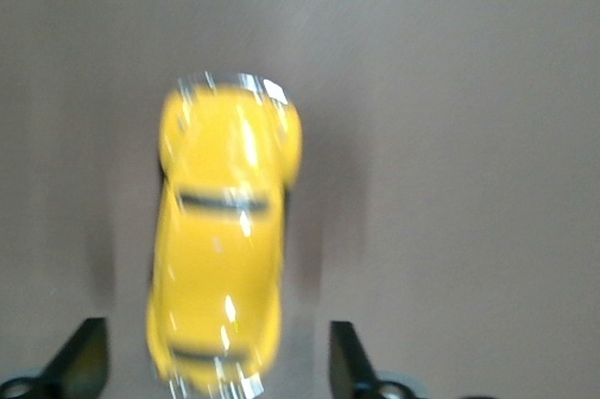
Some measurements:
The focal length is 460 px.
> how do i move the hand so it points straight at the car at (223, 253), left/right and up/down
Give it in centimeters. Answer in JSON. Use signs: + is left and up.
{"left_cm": -0.2, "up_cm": 3.8}
